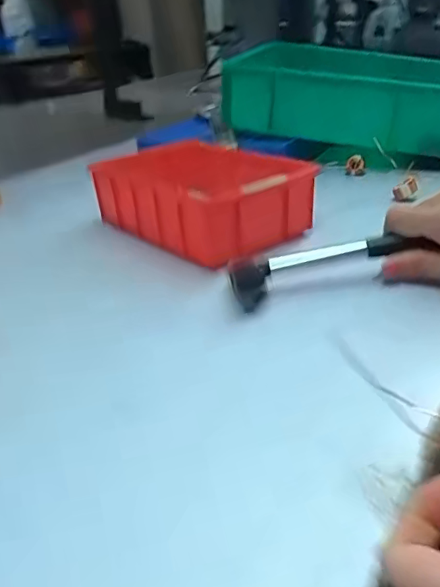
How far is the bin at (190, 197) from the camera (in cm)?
49.5
